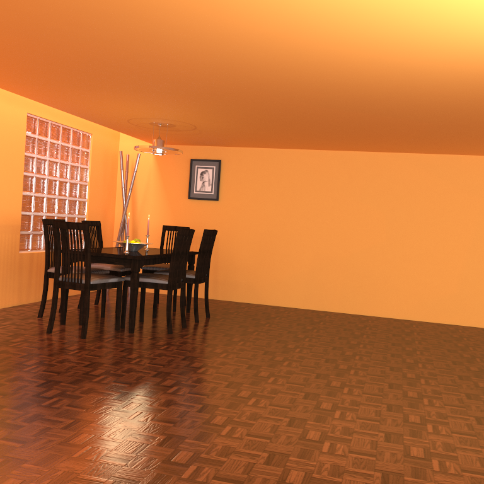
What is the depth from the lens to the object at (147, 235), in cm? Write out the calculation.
Opposite edges: (148, 214), (147, 250)
Real span across the view: about 32.2 cm
Span in the image = sqrt((148 - 147)^2 + (250 - 214)^2) = 36 px
Focal length: about 560 px
Distance = focal length * real span / span in the image = 560 * 32.2 / 36 = 500.9 cm
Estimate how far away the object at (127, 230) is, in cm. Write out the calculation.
Opposite edges: (128, 212), (126, 251)
Real span across the view: about 31.3 cm
Span in the image = sqrt((128 - 126)^2 + (251 - 212)^2) = 39 px
Distance = focal length * real span / span in the image = 560 * 31.3 / 39 = 449.4 cm
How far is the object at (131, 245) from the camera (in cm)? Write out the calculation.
Opposite edges: (115, 245), (146, 245)
Real span across the view: about 26.2 cm
Span in the image = 146 - 115 = 31 px
Distance = focal length * real span / span in the image = 560 * 26.2 / 31 = 473.3 cm
